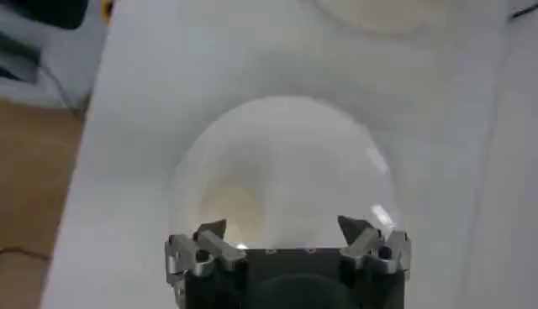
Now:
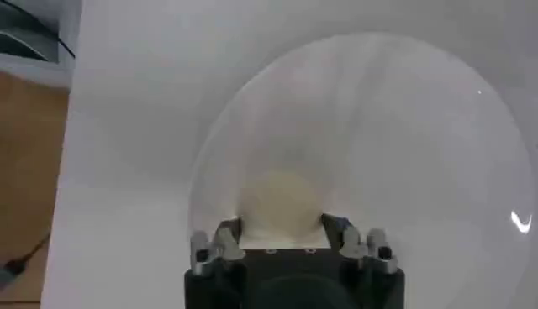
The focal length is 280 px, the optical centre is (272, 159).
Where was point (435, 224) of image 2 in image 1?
[336, 222]
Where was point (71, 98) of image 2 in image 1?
[84, 128]
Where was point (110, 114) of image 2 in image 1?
[112, 140]
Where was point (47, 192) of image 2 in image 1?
[4, 207]
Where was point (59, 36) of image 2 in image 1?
[40, 62]
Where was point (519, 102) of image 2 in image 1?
[390, 142]
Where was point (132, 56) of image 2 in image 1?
[131, 101]
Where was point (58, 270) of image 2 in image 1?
[62, 252]
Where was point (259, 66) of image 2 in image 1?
[218, 112]
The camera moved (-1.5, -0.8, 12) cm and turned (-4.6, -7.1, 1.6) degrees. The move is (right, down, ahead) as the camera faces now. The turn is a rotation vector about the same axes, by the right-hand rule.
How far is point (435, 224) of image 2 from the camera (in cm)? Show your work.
Same point in image 1: (336, 222)
Lens distortion: small
Without the rotation = (336, 222) rotated by (4.6, 7.1, -1.6) degrees = (374, 198)
Parallax in x = 374 - 435 = -61 px
Pixels from centre = 374 - 272 = 102 px
Depth = (focal length × move right - pixels from centre × move ahead) / parallax = (280 × (-1.5) - 102 × 12) / (-61) = (-420 - 1224) / (-61) = -1644 / (-61) = 27.0 cm
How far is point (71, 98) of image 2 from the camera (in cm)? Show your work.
Same point in image 1: (84, 128)
Lens distortion: small
Without the rotation = (84, 128) rotated by (4.6, 7.1, -1.6) degrees = (128, 113)
Parallax in x = 128 - 71 = 57 px
Pixels from centre = 128 - 272 = -144 px
Depth = (focal length × move right - pixels from centre × move ahead) / parallax = (280 × (-1.5) - (-144) × 12) / 57 = (-420 - (-1728)) / 57 = 1308 / 57 = 22.9 cm
